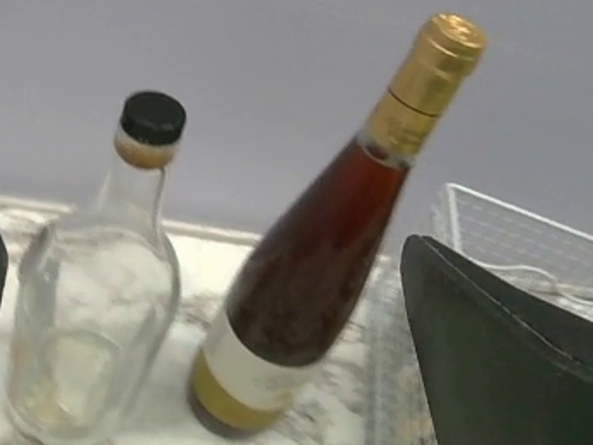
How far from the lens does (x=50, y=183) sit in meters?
0.552

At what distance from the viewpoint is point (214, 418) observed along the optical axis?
487 mm

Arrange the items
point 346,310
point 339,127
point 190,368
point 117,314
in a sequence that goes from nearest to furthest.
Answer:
1. point 117,314
2. point 346,310
3. point 190,368
4. point 339,127

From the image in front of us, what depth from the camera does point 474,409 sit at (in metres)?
0.113

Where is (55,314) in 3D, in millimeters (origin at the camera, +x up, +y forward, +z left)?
(-48, 343, 126)

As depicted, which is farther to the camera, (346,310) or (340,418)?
(340,418)

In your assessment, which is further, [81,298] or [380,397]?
[380,397]

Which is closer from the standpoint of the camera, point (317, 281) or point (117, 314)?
point (117, 314)

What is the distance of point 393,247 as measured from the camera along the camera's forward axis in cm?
63.0

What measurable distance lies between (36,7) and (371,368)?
14.69 inches

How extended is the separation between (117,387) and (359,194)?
0.187m

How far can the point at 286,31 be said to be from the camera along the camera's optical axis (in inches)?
18.81

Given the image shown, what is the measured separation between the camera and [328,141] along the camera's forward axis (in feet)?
1.852

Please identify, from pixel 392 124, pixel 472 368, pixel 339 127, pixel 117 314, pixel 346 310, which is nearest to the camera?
pixel 472 368

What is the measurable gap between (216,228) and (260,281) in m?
0.234

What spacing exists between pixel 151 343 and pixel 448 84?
8.48 inches

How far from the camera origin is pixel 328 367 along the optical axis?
56.1 cm

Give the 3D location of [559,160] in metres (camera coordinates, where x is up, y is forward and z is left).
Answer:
(0.057, 0.619, -0.234)

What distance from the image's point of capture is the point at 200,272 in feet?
1.880

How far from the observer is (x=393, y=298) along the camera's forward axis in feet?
1.832

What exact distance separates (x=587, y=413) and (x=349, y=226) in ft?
0.902

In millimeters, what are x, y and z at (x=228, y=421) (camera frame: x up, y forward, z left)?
(-134, 461, 47)

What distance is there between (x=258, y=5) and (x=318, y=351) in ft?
0.774
